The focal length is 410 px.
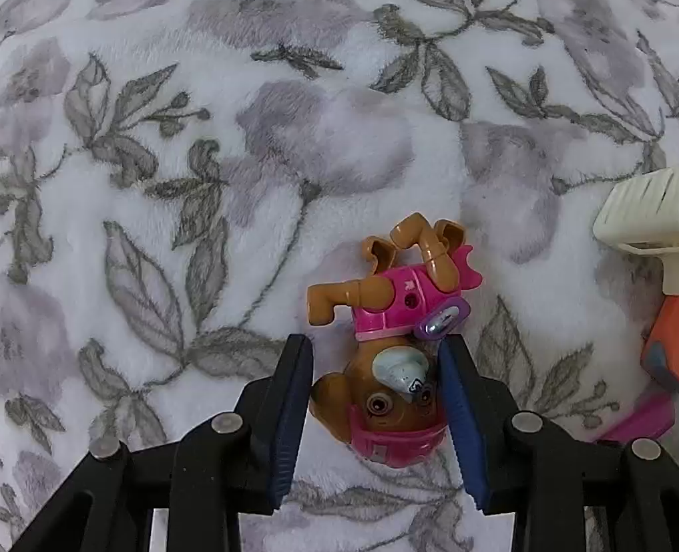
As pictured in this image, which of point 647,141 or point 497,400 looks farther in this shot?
point 647,141

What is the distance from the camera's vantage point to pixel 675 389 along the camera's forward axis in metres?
0.139

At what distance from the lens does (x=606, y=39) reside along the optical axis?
0.161 meters

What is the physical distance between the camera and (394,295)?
0.408ft

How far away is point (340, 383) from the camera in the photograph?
119mm

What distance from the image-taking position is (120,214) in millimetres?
146

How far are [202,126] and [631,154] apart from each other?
197 mm

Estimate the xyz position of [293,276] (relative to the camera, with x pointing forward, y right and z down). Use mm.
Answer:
(147, -17, 0)

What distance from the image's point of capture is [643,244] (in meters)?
0.146

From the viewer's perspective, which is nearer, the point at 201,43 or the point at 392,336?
the point at 392,336

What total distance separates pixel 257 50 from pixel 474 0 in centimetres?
10.8

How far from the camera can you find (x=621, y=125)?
157 millimetres

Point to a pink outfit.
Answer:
(393, 317)

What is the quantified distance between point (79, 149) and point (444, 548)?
22.9 centimetres

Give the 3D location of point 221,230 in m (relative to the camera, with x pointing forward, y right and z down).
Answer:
(0.148, -0.044, -0.016)

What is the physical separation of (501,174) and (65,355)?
19.4cm

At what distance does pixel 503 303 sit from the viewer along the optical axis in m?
0.149
